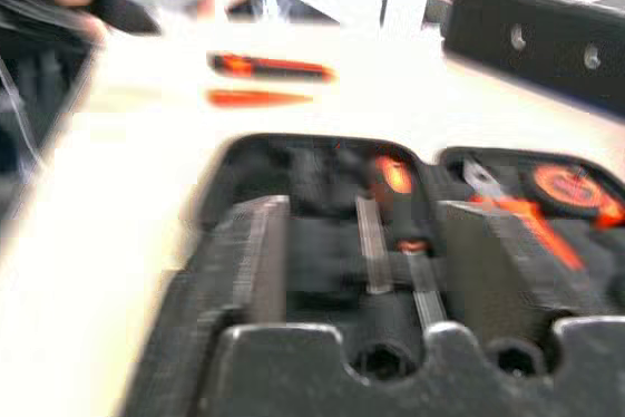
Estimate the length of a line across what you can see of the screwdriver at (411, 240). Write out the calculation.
Real size ~ 1.9 cm
Edge pixels: (391, 245), (425, 237)
Size in pixels = sqrt((425 - 391)**2 + (245 - 237)**2) = 35 px
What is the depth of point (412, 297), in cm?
20.3
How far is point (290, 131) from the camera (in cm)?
37.7
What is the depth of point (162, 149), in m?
0.330
